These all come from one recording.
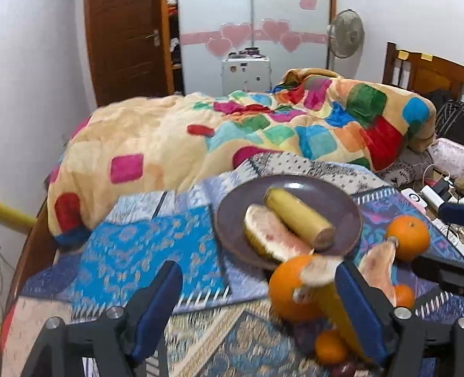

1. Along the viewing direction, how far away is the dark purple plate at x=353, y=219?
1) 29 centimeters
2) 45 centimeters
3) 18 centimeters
1
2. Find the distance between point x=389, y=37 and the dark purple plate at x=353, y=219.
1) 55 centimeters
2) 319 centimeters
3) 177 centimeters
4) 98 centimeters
3
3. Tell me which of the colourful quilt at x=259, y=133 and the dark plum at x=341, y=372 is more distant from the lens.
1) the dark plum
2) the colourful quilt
2
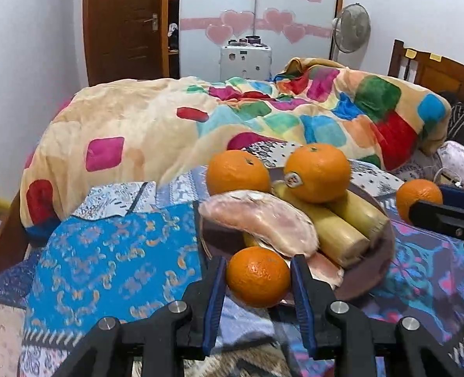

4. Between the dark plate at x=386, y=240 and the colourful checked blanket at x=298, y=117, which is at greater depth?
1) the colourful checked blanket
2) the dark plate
1
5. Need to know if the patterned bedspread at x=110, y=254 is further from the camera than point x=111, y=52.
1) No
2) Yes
1
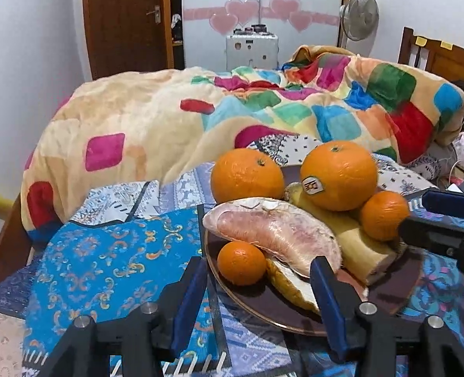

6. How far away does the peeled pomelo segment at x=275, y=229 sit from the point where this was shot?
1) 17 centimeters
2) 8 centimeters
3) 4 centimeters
1
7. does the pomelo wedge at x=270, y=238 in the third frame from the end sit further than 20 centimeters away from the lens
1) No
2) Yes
2
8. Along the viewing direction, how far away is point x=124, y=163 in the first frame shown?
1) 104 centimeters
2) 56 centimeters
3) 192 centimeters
2
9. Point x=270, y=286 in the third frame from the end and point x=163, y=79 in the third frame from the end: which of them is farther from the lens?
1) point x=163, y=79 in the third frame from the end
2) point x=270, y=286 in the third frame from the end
1
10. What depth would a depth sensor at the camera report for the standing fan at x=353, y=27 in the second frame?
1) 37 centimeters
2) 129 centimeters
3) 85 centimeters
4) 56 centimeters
2
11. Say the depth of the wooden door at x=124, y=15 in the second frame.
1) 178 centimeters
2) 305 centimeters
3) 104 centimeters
1
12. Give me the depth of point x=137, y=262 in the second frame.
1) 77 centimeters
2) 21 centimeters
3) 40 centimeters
2
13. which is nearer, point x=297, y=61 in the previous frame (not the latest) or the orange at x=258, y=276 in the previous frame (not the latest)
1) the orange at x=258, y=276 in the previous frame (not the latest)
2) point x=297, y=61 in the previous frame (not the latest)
1
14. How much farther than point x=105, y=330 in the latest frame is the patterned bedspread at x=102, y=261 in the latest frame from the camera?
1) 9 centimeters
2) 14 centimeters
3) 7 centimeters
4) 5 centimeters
2
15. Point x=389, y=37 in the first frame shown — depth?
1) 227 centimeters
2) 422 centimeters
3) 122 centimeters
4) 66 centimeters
3
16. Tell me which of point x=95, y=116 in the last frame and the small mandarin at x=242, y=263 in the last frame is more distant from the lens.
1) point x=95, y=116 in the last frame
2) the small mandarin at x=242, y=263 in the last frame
1
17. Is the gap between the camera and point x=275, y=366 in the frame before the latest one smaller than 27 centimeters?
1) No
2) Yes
2
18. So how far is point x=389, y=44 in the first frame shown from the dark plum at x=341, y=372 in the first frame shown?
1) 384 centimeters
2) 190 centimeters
2
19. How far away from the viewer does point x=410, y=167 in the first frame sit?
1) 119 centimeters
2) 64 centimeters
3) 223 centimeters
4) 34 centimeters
2
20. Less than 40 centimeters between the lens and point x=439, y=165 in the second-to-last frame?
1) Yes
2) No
2
